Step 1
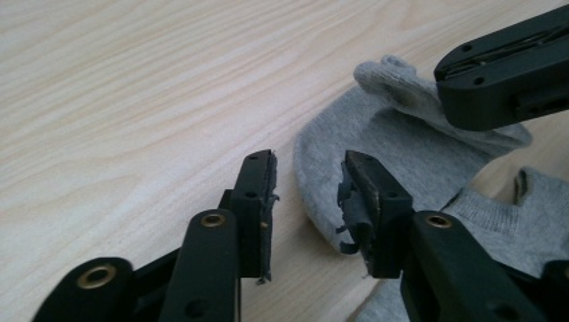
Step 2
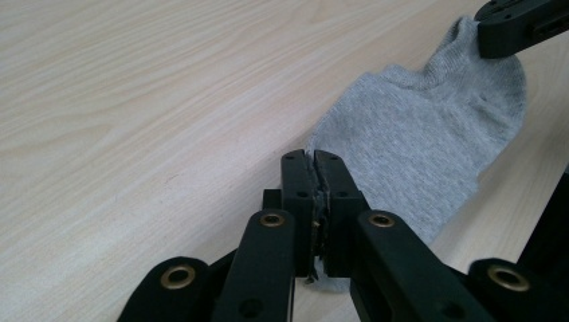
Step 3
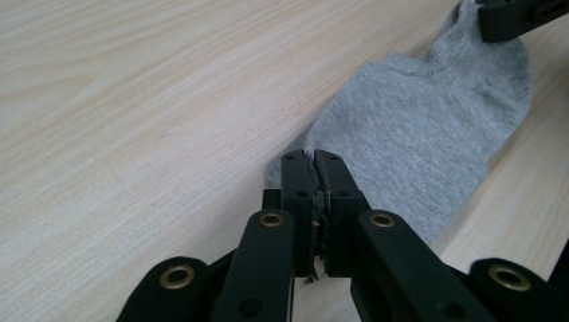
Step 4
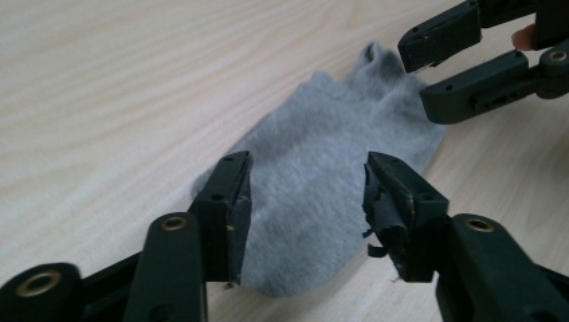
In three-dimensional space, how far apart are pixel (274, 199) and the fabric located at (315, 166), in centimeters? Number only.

2.9

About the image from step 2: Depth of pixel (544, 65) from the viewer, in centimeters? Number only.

29.7

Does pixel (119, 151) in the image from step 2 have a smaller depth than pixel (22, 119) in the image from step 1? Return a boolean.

false

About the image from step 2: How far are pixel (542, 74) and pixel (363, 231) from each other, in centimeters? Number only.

34.4

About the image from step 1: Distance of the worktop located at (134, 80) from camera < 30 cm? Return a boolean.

true

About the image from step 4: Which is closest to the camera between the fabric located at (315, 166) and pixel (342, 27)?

fabric located at (315, 166)

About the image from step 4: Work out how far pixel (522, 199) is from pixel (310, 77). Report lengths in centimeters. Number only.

15.0

